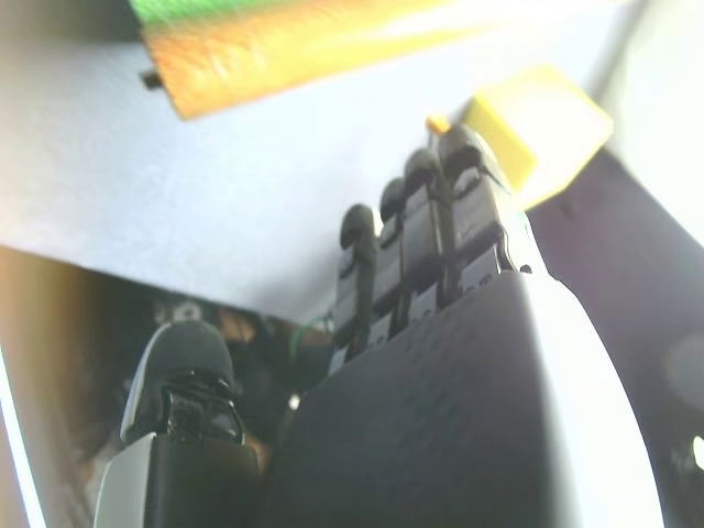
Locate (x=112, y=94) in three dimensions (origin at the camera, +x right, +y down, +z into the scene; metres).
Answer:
(-0.143, -0.102, 0.194)

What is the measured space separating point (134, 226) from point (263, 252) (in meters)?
0.14

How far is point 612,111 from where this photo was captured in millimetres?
522

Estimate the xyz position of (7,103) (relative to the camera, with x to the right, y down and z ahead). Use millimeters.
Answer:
(-181, -87, 170)

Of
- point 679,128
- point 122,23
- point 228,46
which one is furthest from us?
point 679,128

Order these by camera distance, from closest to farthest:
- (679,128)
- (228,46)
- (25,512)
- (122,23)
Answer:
(228,46) < (122,23) < (25,512) < (679,128)

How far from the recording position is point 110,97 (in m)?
0.20

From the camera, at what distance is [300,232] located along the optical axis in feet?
1.35

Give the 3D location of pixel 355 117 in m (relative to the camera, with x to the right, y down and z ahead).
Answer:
(-0.018, -0.140, 0.309)

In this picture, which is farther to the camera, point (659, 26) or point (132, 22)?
point (659, 26)

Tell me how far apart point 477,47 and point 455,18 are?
18.9 centimetres

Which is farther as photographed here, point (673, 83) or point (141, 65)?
point (673, 83)

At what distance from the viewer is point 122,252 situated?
0.965 feet

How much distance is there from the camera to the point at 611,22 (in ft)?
1.30

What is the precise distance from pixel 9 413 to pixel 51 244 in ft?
0.81

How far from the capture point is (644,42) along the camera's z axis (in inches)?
16.87

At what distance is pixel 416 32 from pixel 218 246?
0.903ft

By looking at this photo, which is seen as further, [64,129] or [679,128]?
[679,128]

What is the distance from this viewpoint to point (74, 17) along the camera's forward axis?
0.16 m

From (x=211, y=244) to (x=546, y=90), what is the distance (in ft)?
1.21

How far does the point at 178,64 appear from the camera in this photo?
0.390ft

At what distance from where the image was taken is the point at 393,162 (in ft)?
1.28

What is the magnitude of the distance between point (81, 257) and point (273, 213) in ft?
0.52
